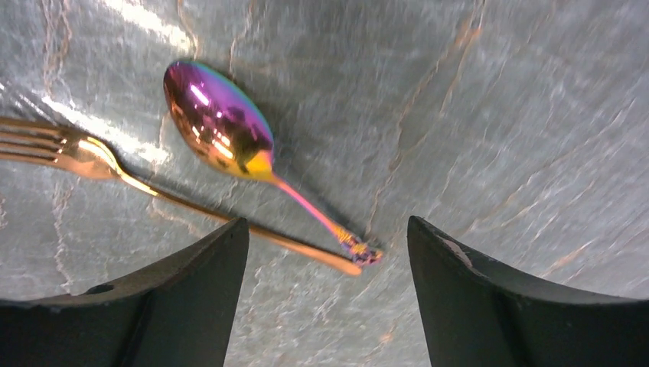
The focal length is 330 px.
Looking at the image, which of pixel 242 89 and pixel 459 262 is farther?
pixel 242 89

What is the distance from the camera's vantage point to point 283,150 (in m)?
0.155

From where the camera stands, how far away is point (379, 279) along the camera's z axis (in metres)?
0.239

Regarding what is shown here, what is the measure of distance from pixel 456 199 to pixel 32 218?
0.224m

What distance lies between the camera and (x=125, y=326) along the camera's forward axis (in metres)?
0.061

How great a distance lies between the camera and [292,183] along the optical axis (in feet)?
0.553

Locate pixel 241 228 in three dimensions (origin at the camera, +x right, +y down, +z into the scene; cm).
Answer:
(-3.8, 1.9, 14.1)

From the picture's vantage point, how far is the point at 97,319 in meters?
0.054

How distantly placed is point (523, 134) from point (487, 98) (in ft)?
0.113

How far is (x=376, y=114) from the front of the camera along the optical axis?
0.148 m

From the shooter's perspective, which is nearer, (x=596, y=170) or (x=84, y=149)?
(x=84, y=149)

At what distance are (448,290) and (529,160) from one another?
0.383 feet

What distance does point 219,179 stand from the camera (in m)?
0.162

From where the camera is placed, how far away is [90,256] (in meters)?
0.188

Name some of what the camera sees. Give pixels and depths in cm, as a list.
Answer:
- iridescent spoon (217,123): 12.8 cm
- golden-copper fork (72,147): 13.8 cm

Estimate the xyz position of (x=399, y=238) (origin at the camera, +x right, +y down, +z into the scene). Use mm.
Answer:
(44, 34, 210)

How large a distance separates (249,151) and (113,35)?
0.061m

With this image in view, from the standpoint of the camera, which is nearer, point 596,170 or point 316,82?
point 316,82
